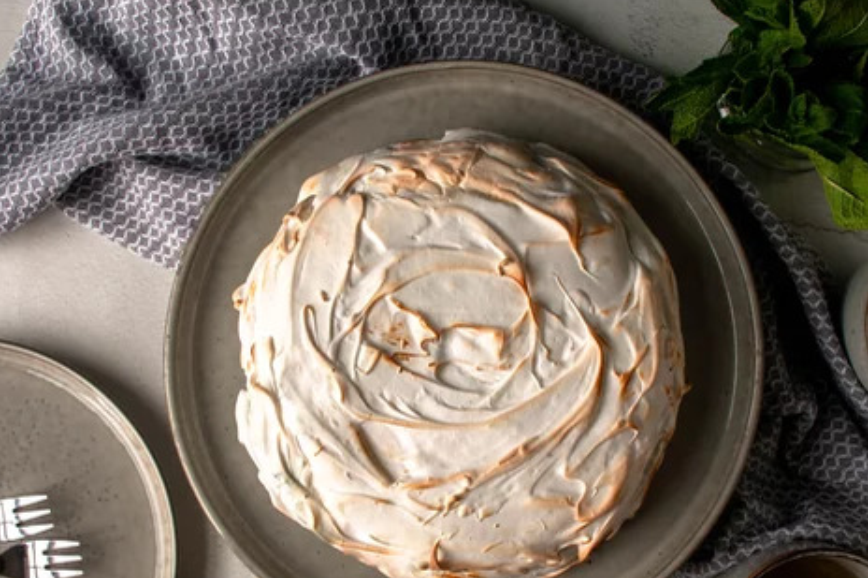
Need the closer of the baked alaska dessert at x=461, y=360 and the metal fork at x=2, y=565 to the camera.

the baked alaska dessert

